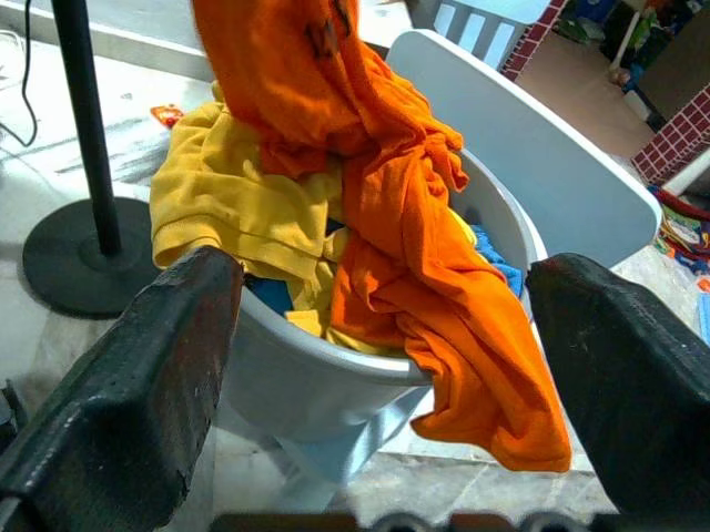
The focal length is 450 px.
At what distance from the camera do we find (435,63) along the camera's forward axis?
544 millimetres

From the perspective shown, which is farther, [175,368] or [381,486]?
[381,486]

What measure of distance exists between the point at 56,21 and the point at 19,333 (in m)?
0.552

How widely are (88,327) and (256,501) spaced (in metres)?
0.458

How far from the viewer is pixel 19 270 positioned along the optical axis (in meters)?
0.892

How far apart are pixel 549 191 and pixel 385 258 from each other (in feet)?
0.874

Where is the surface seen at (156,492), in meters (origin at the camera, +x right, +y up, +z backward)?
(-0.029, -0.035, -0.068)

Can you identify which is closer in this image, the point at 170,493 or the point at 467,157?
the point at 170,493

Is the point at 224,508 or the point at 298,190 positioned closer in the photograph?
the point at 298,190

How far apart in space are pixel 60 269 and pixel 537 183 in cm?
88.1

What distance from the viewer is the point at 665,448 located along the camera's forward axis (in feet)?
0.210

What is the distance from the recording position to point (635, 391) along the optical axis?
0.069 meters

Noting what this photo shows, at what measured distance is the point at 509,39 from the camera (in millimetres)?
1303

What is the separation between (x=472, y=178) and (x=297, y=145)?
234mm

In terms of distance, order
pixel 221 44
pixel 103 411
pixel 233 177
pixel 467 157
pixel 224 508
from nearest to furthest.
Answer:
pixel 103 411 → pixel 221 44 → pixel 233 177 → pixel 467 157 → pixel 224 508

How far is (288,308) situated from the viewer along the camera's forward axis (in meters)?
0.363

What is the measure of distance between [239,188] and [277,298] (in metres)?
0.091

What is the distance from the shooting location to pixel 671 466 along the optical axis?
63mm

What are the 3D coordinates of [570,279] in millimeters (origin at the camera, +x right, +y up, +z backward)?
(43, -3, -87)

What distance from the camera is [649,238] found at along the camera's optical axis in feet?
1.531

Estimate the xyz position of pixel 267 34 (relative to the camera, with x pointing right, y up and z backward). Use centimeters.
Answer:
(-5.1, 13.8, -27.1)

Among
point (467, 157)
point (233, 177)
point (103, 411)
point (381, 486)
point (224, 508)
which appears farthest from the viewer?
point (381, 486)

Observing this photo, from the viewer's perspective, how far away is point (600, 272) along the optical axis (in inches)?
3.35
